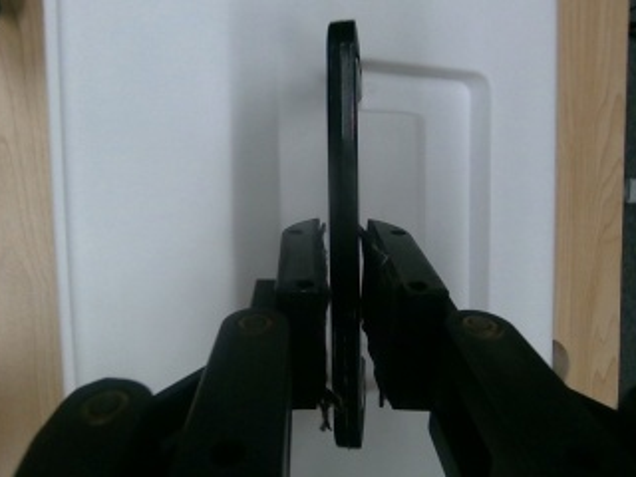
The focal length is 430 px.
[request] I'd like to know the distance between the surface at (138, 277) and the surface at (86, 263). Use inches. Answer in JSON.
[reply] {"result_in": 0.6}
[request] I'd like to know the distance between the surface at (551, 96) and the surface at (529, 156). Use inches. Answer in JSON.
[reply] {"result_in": 1.0}
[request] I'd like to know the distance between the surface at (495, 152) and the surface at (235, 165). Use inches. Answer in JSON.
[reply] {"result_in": 4.0}
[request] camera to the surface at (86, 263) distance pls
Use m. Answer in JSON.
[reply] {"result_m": 0.125}
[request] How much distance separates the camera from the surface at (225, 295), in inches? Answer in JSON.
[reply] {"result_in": 5.5}
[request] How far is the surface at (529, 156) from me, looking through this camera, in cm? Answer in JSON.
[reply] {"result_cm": 17.5}
